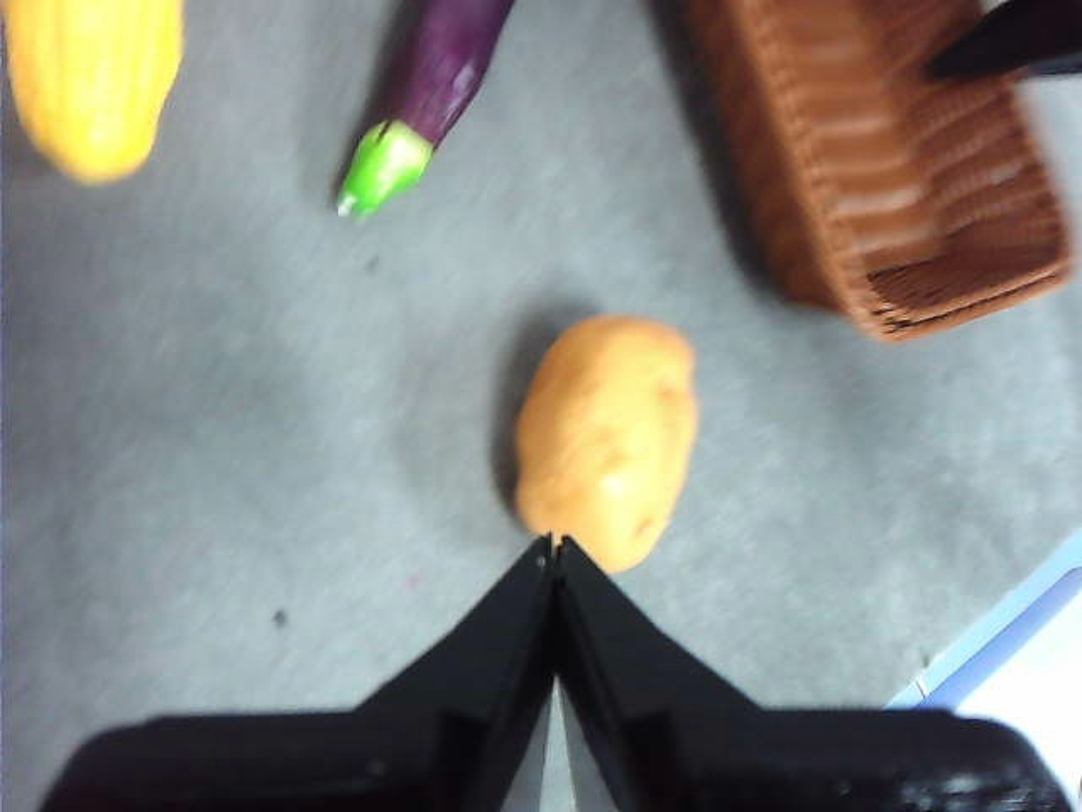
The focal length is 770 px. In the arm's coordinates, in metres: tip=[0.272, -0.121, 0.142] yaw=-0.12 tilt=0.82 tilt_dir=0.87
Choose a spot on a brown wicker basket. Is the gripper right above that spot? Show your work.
Brown wicker basket: at (907, 215)
Where the gripper would land: (341, 599)
Gap right in the picture ≈ 0.299 m
Gap up in the picture ≈ 0.217 m
Picture right, in the arm's axes = (cos(yaw), sin(yaw)) = (cos(-0.12), sin(-0.12)) = (0.993, -0.120)
Picture up, in the arm's axes = (-sin(yaw), cos(yaw)) = (0.120, 0.993)
Move = gap right × picture right + gap up × picture up = 0.299 × (0.993, -0.120) + 0.217 × (0.120, 0.993) = (0.323, 0.180) m
New position = tip + move = (0.272, -0.121) + (0.323, 0.180) = (0.595, 0.059) m
Length of the move = √(0.323² + 0.180²) = 0.370 m
Lined up (within 0.02 m)? 0.370 ≥ 0.02, so no
